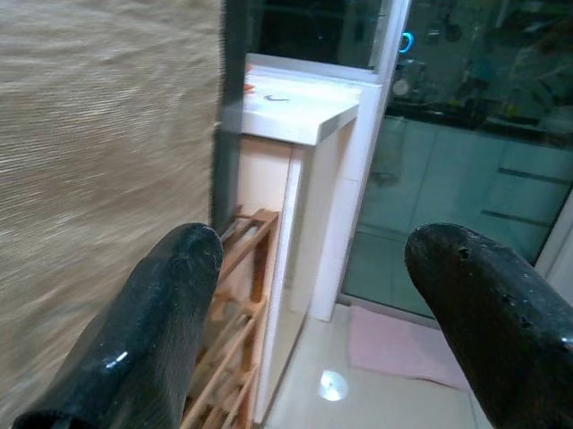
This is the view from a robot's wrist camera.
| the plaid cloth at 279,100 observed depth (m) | Not visible |
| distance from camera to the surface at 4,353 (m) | 0.18 |
